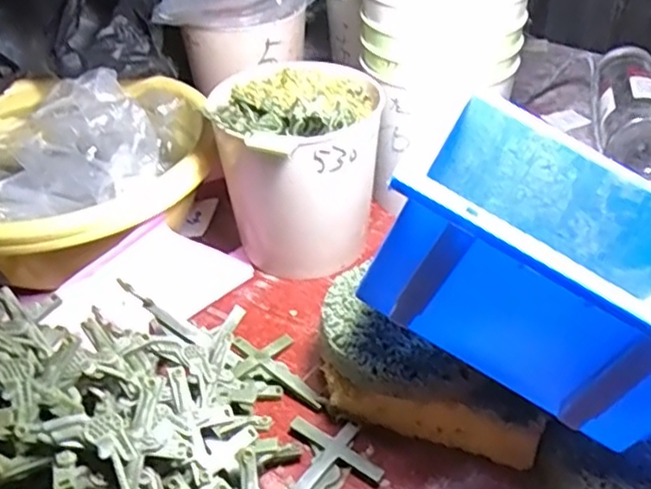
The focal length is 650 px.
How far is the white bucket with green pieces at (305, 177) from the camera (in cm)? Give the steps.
Edges: (294, 61), (294, 279)
Physical size ≈ 15.2 cm
Size in pixels = 279 - 61 = 218 px
Distance = focal length · physical size / size in pixels = 650 · 15.2 / 218 = 45.3 cm
